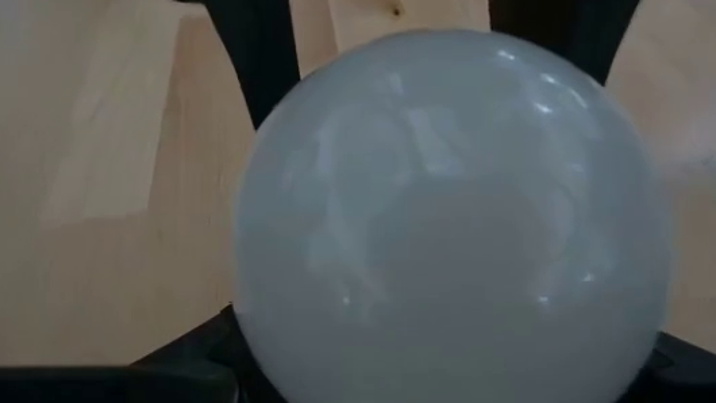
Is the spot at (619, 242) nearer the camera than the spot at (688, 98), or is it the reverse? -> the spot at (619, 242)
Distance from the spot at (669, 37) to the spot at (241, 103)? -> 9.6 inches
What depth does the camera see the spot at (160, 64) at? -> 9.2 inches
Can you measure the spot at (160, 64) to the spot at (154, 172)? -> 2.9 inches
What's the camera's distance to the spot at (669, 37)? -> 9.8 inches
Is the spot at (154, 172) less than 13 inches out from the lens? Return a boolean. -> true
